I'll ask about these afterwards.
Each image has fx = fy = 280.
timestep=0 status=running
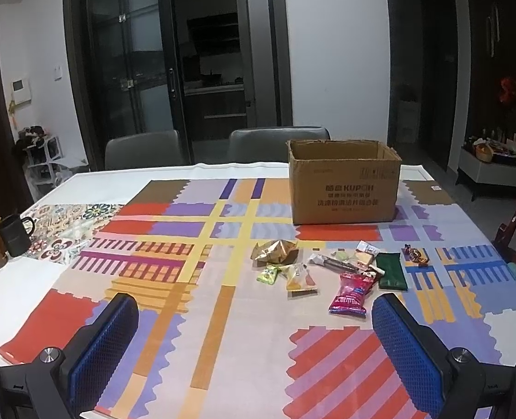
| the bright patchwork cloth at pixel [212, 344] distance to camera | 37.1 centimetres |
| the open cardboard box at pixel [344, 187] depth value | 57.0 centimetres |
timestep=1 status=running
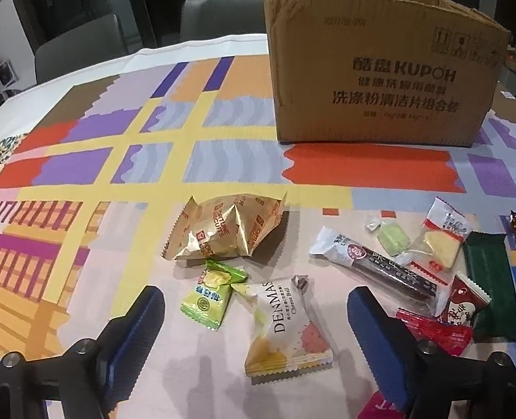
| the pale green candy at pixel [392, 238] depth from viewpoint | 19.7 centimetres |
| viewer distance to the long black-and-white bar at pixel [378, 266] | 17.5 centimetres |
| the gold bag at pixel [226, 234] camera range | 18.8 centimetres |
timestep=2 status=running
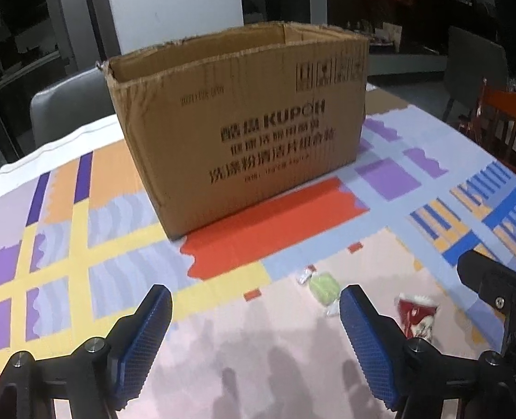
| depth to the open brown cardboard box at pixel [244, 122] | 21.8 centimetres |
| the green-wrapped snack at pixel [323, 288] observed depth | 20.6 centimetres |
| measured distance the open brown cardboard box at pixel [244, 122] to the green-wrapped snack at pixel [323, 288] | 14.2 centimetres |
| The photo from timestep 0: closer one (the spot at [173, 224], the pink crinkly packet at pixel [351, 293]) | The pink crinkly packet at pixel [351, 293] |
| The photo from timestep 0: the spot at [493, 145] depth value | 186.8 centimetres |
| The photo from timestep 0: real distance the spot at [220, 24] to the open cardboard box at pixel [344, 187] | 354.5 centimetres |
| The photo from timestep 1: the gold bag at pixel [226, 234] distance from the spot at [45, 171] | 31.8 centimetres |
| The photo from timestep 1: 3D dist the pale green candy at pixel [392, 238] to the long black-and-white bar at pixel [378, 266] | 3.4 centimetres |
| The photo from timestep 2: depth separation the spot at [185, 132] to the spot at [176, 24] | 85.3 centimetres |
